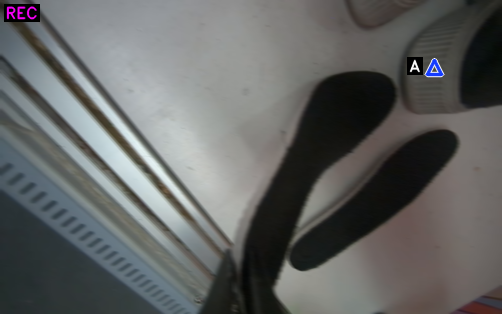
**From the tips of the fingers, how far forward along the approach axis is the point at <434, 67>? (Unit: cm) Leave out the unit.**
9.9

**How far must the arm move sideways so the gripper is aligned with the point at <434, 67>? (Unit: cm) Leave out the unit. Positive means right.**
15.7

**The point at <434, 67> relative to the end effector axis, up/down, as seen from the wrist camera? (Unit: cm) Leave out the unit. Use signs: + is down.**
-8.5

